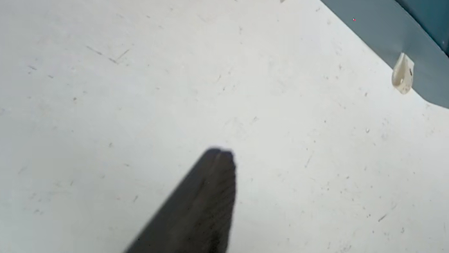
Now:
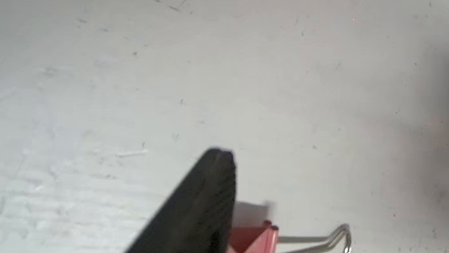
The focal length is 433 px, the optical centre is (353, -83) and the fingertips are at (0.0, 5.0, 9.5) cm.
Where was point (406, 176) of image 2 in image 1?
[312, 228]
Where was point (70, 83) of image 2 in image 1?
[14, 122]
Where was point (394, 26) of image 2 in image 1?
[306, 85]
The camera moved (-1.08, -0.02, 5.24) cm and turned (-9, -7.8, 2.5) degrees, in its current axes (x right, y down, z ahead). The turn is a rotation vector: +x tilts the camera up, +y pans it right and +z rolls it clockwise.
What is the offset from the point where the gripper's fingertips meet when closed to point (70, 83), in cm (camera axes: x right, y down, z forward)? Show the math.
Match in image 1: (14, 122)
Lens distortion: small
Corrected for the turn = (14, 122) rotated by (9, 7.8, -2.5) degrees = (122, 42)
Disparity in x = 122 - 70 = 52 px
Pixels from centre = 122 - 353 = -231 px
Depth = (focal length · move right - pixels from centre · move ahead) / disparity = (433 · (-1.08) - (-231) · 5.24) / 52 = (-467.64 - (-1210.44)) / 52 = 742.8 / 52 = 14.3 cm
Right of the camera ≈ -9.4 cm
Down from the camera ≈ 5.1 cm
Offset = (right, down, depth) - fingertips = (-9.4, 5.1, 14.3) - (0.0, 5.0, 9.5) = (-9.4, 0.1, 4.8) cm
If I closed now, would that point be between the fingertips? no
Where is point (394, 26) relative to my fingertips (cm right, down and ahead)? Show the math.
Match in image 1: (306, 85)
Lens distortion: small
Corrected for the turn = (306, 85) rotated by (9, 7.8, -2.5) degrees = (372, 11)
Disparity in x = 372 - 394 = -22 px
Pixels from centre = 372 - 353 = 19 px
Depth = (focal length · move right - pixels from centre · move ahead) / disparity = (433 · (-1.08) - 19 · 5.24) / (-22) = (-467.64 - 99.56) / (-22) = -567.2 / (-22) = 25.8 cm
Right of the camera ≈ 2.4 cm
Down from the camera ≈ 6.0 cm
Offset = (right, down, depth) - fingertips = (2.4, 6.0, 25.8) - (0.0, 5.0, 9.5) = (2.4, 1.0, 16.3) cm
If I closed now, would that point be between the fingertips? no
